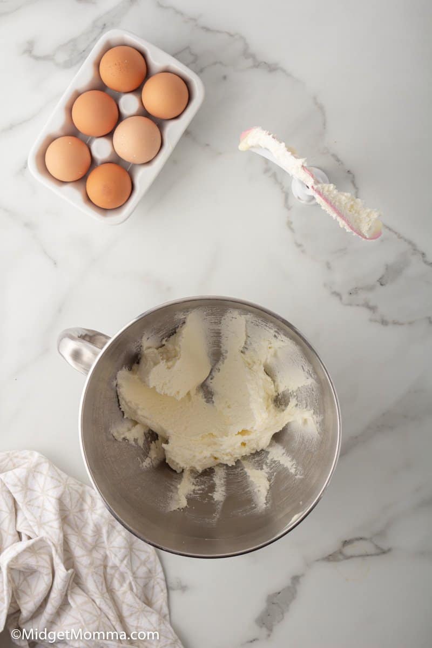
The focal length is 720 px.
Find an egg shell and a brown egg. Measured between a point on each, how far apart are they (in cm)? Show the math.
Egg shell: pixel (165, 95), depth ≈ 66.7 cm
Brown egg: pixel (136, 139), depth ≈ 67.1 cm
Offset across the image ≈ 4.8 cm
Depth offset = 67.1 - 66.7 = 0.4 cm
Distance = √(offset across the image² + depth offset²) = √(4.8² + 0.4²) = 4.8 cm
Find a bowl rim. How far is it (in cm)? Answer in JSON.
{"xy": [294, 520], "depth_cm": 61.1}
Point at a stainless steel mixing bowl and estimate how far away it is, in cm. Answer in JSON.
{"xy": [161, 481], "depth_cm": 67.2}
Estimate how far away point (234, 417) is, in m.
0.690
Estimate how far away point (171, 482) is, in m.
0.678
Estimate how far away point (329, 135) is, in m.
0.724
